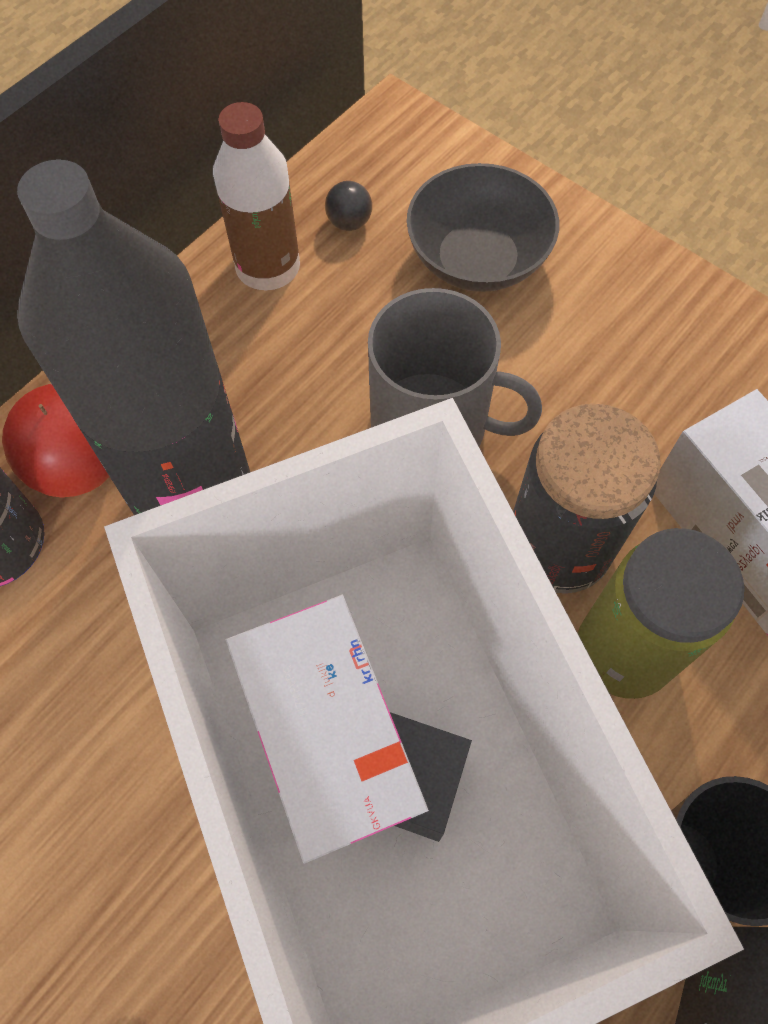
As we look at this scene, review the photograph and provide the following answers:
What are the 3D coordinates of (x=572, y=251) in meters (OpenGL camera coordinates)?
(0.158, 0.219, -0.759)

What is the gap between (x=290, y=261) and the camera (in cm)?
72.9

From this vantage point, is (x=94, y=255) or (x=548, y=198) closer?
(x=94, y=255)

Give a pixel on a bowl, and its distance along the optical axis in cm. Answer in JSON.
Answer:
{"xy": [482, 226], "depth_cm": 76.5}

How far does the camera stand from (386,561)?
2.107ft

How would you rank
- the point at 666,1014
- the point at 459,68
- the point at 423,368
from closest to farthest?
the point at 666,1014 → the point at 423,368 → the point at 459,68

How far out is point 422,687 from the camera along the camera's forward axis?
23.81 inches

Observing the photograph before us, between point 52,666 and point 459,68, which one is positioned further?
point 459,68

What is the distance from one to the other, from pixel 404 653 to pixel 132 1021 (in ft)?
0.891

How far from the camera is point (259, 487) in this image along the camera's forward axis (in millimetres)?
481

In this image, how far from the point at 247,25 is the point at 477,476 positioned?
1.542ft

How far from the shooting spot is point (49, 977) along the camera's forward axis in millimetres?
537

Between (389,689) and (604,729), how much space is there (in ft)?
0.669

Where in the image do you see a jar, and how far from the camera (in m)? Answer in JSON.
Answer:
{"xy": [661, 611], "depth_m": 0.481}

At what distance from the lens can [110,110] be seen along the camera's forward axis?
66.6cm

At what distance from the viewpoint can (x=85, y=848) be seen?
567 mm

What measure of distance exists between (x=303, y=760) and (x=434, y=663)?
17.3 centimetres

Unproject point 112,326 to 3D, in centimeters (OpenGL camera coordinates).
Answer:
(-12.7, 8.7, -42.3)

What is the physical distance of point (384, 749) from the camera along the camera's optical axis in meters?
0.460
